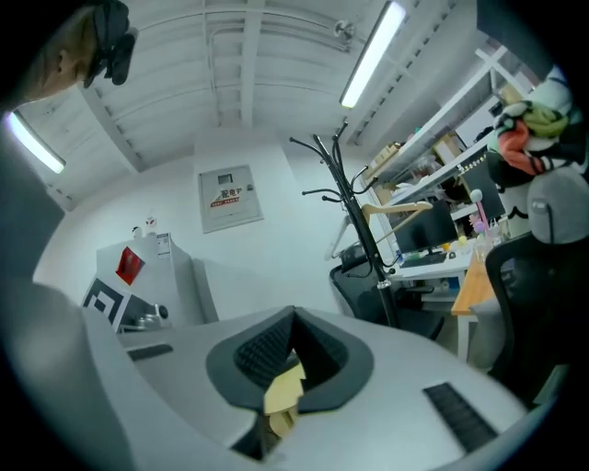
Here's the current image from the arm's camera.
(1) How far into the scene is the spot at column 334, row 303, counting from the camera?
a. 485 millimetres b. 1016 millimetres c. 231 millimetres
Solution: b. 1016 millimetres
(2) The spot at column 324, row 293 or the spot at column 344, row 199, which one's closer?
a. the spot at column 344, row 199 b. the spot at column 324, row 293
Solution: a. the spot at column 344, row 199
(3) Work out how far the spot at column 410, row 226 is from the camera's viewpoint.
a. 525 millimetres b. 1115 millimetres c. 2366 millimetres
Solution: b. 1115 millimetres
(4) Check the photo: how much farther is the spot at column 389, row 118 than the spot at column 281, row 298?
a. 830 millimetres b. 274 millimetres c. 573 millimetres d. 396 millimetres
Solution: c. 573 millimetres
(5) What is the true 3D distance from the spot at column 216, row 173 to the spot at column 324, row 293?
a. 13300 millimetres b. 6228 millimetres c. 1366 millimetres d. 2916 millimetres
Solution: c. 1366 millimetres
